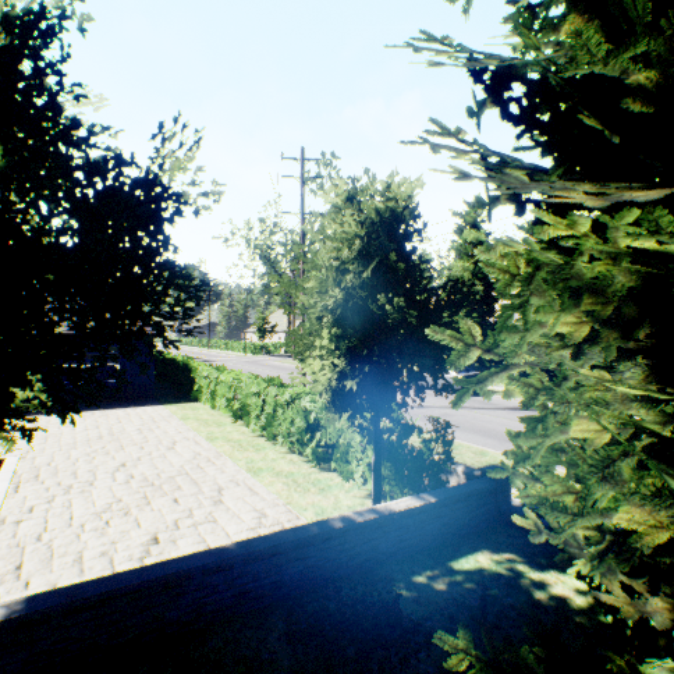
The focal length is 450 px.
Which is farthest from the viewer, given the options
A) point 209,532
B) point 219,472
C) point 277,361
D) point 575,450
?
point 277,361

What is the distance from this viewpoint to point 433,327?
11.6 feet

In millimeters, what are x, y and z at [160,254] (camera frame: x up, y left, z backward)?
(1156, 2459, -6413)

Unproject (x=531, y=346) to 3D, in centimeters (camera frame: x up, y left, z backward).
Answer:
(-7, -147, -329)

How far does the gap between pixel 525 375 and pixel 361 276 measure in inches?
1003

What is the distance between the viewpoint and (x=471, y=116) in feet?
12.2

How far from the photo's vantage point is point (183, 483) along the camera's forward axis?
10.4 m

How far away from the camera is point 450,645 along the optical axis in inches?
122

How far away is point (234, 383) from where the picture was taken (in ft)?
55.6

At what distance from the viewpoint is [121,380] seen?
17.3 ft

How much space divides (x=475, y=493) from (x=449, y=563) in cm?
145

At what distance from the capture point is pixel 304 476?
1080cm

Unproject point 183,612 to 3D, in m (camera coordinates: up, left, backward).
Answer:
(-3.22, 1.79, -5.23)

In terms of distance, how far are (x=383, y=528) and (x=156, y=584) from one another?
10.4 ft

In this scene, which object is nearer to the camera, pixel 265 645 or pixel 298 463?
pixel 265 645

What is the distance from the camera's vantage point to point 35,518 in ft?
28.2

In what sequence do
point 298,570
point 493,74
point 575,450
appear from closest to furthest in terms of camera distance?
point 575,450
point 493,74
point 298,570

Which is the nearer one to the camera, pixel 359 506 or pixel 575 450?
pixel 575 450

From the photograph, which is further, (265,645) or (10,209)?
(265,645)

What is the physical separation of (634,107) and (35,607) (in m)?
6.29

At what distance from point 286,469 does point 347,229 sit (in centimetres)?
685

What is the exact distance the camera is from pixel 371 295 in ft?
24.2

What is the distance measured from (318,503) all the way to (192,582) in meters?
4.09
